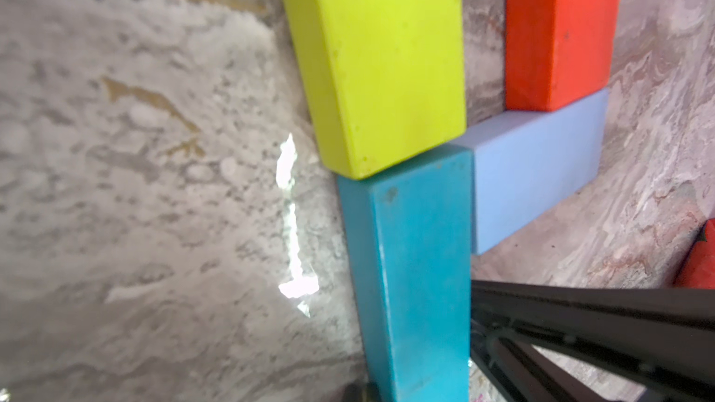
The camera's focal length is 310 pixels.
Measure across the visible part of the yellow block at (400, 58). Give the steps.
Actual size: about 3.2 cm
Edge pixels: (298, 62), (463, 56)
Apparent size = sqrt((463 - 298)^2 + (62 - 56)^2) = 165 px
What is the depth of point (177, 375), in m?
0.066
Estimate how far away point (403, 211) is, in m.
0.066
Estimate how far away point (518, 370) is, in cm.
9.6
